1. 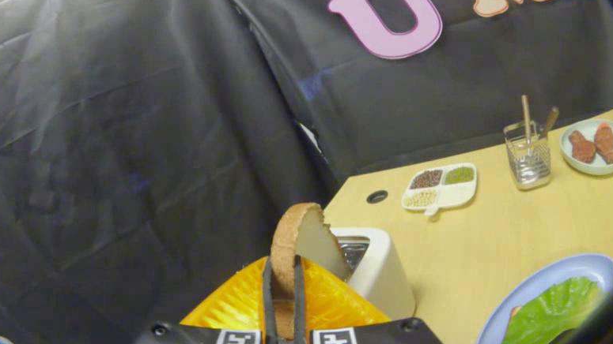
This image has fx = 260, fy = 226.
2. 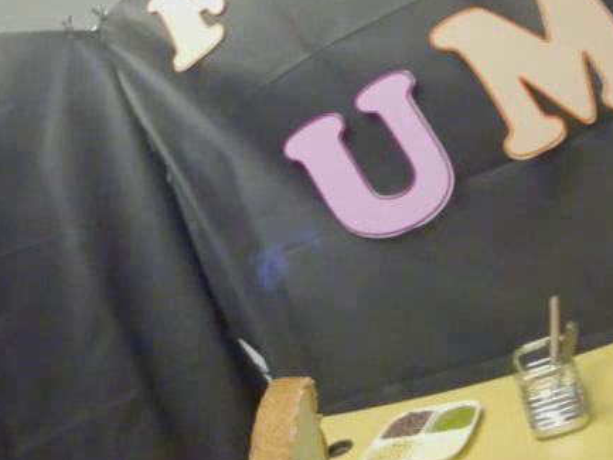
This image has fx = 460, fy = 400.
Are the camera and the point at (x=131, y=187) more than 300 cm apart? Nope.
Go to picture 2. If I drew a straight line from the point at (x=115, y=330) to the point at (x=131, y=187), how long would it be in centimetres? 41.2 cm or so.
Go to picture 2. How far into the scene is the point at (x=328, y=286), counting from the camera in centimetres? It's 100.5 cm away.
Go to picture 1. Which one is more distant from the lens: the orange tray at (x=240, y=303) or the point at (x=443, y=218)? The point at (x=443, y=218) is the farther one.
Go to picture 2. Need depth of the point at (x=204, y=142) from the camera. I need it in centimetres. That's 113.0 cm.
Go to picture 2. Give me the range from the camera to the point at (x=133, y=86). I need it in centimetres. The camera is 120.8 cm from the point at (x=133, y=86).
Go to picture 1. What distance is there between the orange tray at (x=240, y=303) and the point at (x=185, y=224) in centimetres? I get 61.7 cm.
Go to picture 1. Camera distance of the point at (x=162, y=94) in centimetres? I'd say 62.8 cm.
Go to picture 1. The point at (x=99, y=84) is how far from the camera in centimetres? It's about 49.2 cm away.
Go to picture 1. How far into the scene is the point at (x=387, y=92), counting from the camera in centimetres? It's 77.4 cm away.
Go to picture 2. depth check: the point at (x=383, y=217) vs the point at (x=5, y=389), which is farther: The point at (x=383, y=217) is further.
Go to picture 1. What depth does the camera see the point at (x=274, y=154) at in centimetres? I'd say 86.8 cm.
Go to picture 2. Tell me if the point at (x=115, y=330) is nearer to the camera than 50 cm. Nope.
